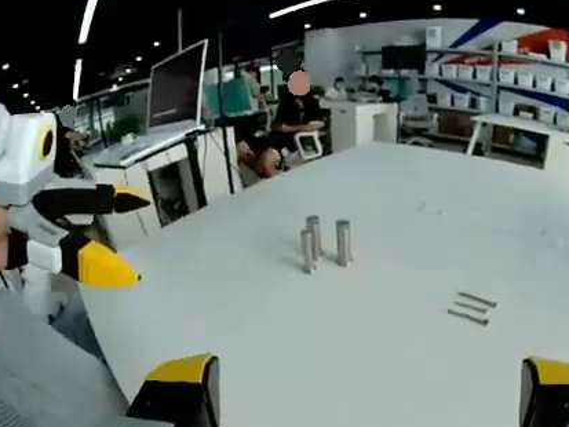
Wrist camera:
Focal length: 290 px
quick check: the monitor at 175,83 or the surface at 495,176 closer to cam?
the surface at 495,176
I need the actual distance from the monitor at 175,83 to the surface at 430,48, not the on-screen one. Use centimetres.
about 527.0 cm
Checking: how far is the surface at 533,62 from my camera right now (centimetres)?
about 298.0 cm
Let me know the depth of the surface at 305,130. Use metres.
about 2.504 m
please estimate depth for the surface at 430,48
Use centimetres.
about 428.5 cm
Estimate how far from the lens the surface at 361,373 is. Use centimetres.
about 23.9 cm
